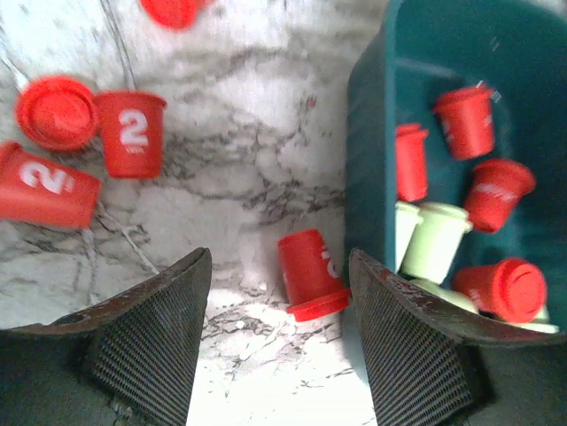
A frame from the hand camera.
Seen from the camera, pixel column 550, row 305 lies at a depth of 9.1 inches.
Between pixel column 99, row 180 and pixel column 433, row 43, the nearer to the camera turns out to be pixel column 99, row 180.
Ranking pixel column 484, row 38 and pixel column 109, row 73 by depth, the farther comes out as pixel column 484, row 38.
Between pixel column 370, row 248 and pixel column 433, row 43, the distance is 6.3 inches.
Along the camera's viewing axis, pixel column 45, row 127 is 6.6 inches out.
